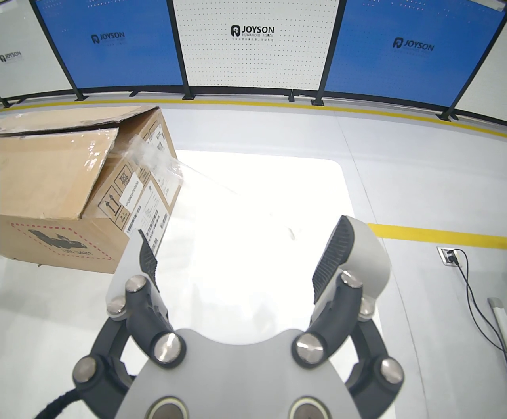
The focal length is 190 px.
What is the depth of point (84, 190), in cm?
19.0
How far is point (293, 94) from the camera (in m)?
2.193
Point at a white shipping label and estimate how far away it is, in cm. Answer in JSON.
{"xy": [132, 191], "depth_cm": 25.7}
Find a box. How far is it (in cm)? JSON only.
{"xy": [76, 189], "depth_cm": 19.1}
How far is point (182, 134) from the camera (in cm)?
175.3
